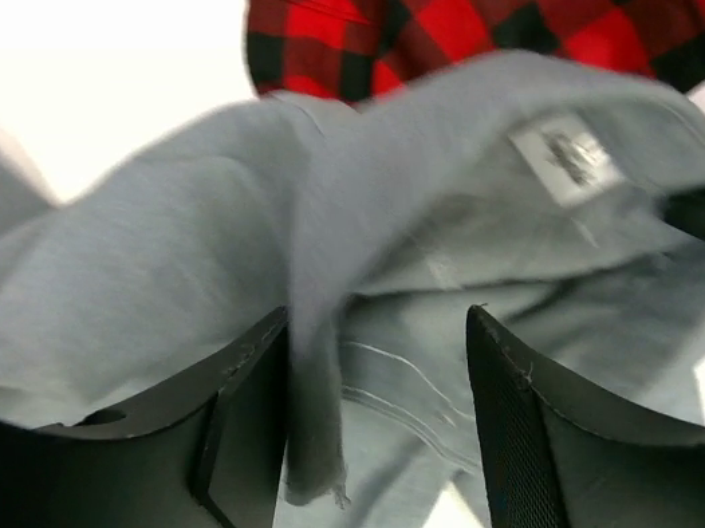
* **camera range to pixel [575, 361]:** 8.7 inches
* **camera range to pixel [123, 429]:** 2.6 inches
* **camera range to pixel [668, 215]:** 7.0 inches
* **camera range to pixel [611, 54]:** 12.6 inches
